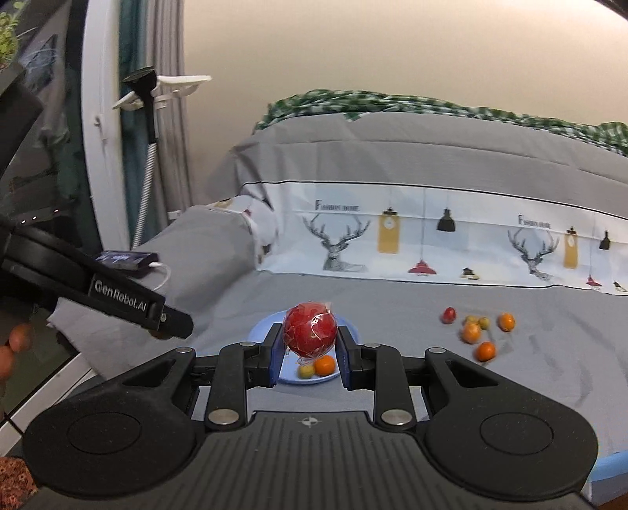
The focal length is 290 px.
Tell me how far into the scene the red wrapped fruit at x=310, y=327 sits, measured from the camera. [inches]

It's 5.1 inches away.

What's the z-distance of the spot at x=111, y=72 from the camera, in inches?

Its depth is about 29.8 inches.

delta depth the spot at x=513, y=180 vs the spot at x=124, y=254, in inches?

7.3 inches.

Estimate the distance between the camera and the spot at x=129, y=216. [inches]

The spot at x=129, y=216 sits about 39.3 inches away.

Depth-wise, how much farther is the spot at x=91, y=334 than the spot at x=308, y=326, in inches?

7.5 inches farther.

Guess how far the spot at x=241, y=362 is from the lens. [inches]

Roughly 3.3 inches.

